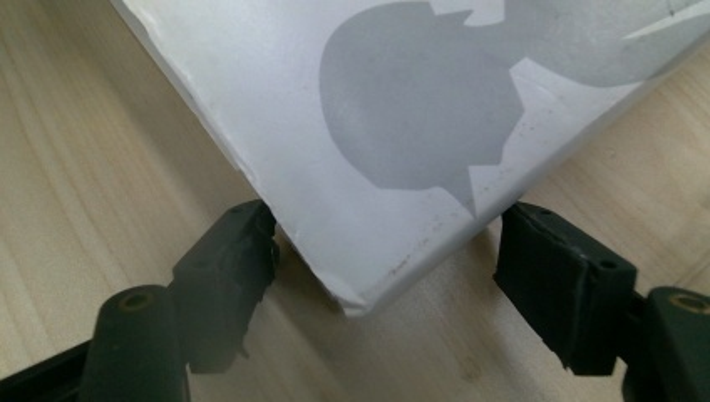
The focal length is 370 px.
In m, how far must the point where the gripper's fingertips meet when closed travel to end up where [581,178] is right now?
0.067

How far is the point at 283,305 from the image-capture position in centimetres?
10.4

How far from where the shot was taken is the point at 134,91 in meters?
0.123

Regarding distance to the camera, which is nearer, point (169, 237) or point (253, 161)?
point (253, 161)

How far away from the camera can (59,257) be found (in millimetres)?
105

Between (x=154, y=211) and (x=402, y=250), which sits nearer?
(x=402, y=250)

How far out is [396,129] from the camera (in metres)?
0.065

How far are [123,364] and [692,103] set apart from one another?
0.178m

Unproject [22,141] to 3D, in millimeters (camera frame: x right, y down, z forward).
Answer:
(-106, -19, 115)

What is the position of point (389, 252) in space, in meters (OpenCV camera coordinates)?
(0.006, 0.009, 0.061)

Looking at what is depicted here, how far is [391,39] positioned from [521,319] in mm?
85

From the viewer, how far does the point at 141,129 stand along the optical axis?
0.118m

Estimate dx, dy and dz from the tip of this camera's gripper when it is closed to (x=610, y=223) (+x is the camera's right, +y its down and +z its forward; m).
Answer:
(0.072, 0.001, 0.002)

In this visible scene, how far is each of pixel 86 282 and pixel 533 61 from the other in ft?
0.418

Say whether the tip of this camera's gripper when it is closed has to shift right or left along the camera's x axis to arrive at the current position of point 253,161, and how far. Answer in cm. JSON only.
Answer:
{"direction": "left", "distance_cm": 2.6}

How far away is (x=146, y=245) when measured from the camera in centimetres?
10.8

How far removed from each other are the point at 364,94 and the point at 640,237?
0.104 m

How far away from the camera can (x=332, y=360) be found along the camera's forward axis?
0.100m

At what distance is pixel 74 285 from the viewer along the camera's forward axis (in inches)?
4.06

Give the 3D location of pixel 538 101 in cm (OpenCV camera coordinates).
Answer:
(3.5, -1.9, 6.9)

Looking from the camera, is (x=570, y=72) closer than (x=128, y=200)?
Yes

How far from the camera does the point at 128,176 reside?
0.114 metres

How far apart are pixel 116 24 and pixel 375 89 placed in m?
0.118

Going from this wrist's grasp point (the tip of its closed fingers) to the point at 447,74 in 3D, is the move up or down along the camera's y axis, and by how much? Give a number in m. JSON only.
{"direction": "up", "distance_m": 0.030}

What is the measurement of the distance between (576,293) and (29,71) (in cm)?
17.2
